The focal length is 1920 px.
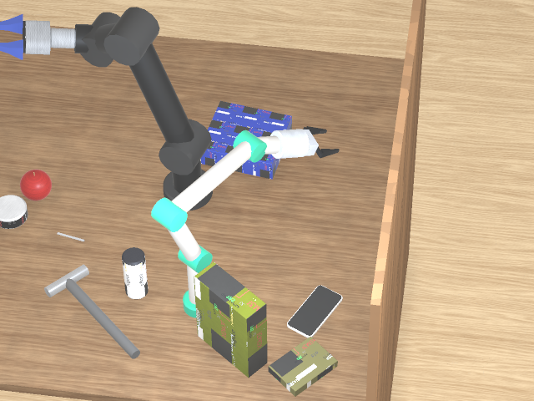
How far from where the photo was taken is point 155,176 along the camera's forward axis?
4.718 meters

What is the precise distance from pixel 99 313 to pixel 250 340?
1.311 feet

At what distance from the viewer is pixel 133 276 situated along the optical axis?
4398 millimetres

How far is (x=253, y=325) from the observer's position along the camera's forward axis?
419.1 centimetres

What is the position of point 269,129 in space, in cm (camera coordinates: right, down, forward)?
(0.5, -17.6, 474.1)

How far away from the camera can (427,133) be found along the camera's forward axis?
5899 millimetres

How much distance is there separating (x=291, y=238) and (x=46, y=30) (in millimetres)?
768

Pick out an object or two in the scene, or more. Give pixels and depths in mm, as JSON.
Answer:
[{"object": "hammer", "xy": [91, 307], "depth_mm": 4423}, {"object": "phone", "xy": [314, 311], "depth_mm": 4429}]

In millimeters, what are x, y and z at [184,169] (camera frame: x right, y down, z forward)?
(-194, -74, 4534)

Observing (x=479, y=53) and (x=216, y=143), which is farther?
(x=479, y=53)

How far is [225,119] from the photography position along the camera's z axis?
476.5 centimetres

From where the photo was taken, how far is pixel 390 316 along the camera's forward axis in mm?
4592

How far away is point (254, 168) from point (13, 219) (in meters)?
0.597

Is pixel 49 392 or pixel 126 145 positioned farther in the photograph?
pixel 126 145

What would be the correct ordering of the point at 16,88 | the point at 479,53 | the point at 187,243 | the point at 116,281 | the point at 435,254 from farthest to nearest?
1. the point at 479,53
2. the point at 435,254
3. the point at 16,88
4. the point at 116,281
5. the point at 187,243

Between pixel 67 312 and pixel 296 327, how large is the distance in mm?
535

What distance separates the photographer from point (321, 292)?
4464 mm

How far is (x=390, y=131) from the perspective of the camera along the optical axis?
480.8 cm
